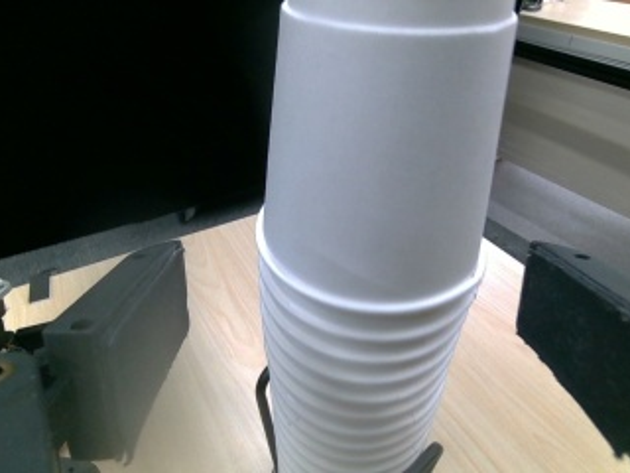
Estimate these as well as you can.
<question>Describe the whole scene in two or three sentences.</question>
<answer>A tall stack of nested white cups stands in the middle of a light wooden table, with thin dark rods near its base. Two dark gripper jaws are open on either side of it. A large black area fills the upper left, and part of another surface shows at the upper right.</answer>
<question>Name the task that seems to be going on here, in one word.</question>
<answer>Stacking</answer>
<question>Range to the top cup seen at 380,168? Use a full sentence.</question>
<answer>The estimated depth of the top cup seen at 380,168 from the camera is 4.5in.</answer>
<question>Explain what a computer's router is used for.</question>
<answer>A router passes data between networks, such as between a home network and the internet.</answer>
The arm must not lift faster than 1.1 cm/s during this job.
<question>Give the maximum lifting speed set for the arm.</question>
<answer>The arm may lift at no more than 1.1 cm/s.</answer>
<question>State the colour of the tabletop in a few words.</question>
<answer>Light wood brown</answer>
